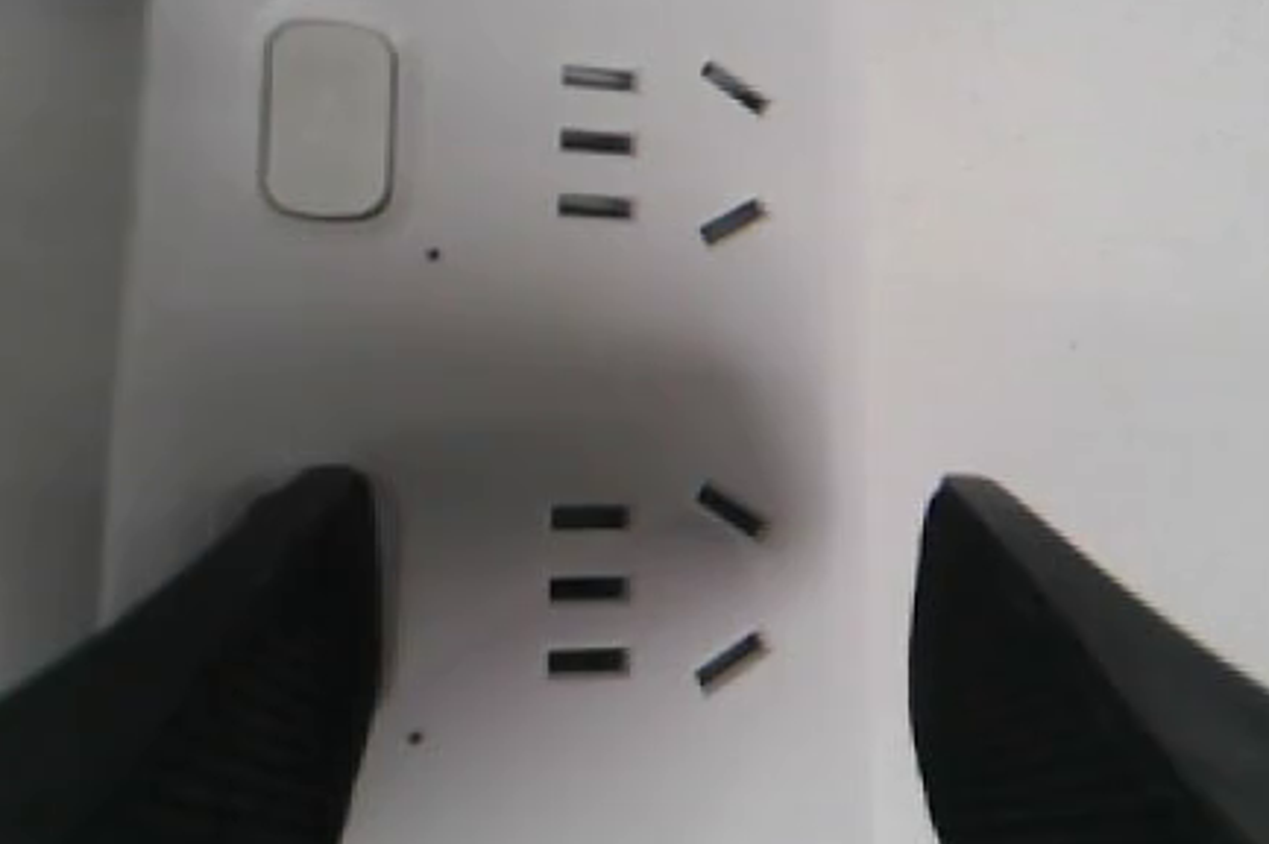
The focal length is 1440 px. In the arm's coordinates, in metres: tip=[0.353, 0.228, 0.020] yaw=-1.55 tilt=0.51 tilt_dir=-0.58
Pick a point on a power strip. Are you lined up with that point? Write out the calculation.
Power strip: pixel (496, 200)
Where the gripper would land: (604, 630)
Error right in the image ≈ -0.011 m
Error up in the image ≈ 0.038 m
Image right, in the arm's axes = (cos(yaw), sin(yaw)) = (cos(-1.55), sin(-1.55)) = (0.021, -1.000)
Image up, in the arm's axes = (-sin(yaw), cos(yaw)) = (1.000, 0.021)
Move = error right × image right + error up × image up = -0.011 × (0.021, -1.000) + 0.038 × (1.000, 0.021) = (0.038, 0.012) m
Target = tip + move = (0.353, 0.228) + (0.038, 0.012) = (0.391, 0.240) m
Length of the move = √(0.038² + 0.012²) = 0.040 m
Lined up (within 0.02 m)? 0.040 ≥ 0.02, so no
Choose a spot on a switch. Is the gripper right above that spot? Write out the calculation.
Switch: pixel (326, 68)
Where the gripper would land: (604, 630)
Error right in the image ≈ -0.027 m
Error up in the image ≈ 0.050 m
Image right, in the arm's axes = (cos(yaw), sin(yaw)) = (cos(-1.55), sin(-1.55)) = (0.021, -1.000)
Image up, in the arm's axes = (-sin(yaw), cos(yaw)) = (1.000, 0.021)
Move = error right × image right + error up × image up = -0.027 × (0.021, -1.000) + 0.050 × (1.000, 0.021) = (0.049, 0.028) m
Target = tip + move = (0.353, 0.228) + (0.049, 0.028) = (0.402, 0.256) m
Length of the move = √(0.049² + 0.028²) = 0.056 m
Lined up (within 0.02 m)? 0.056 ≥ 0.02, so no
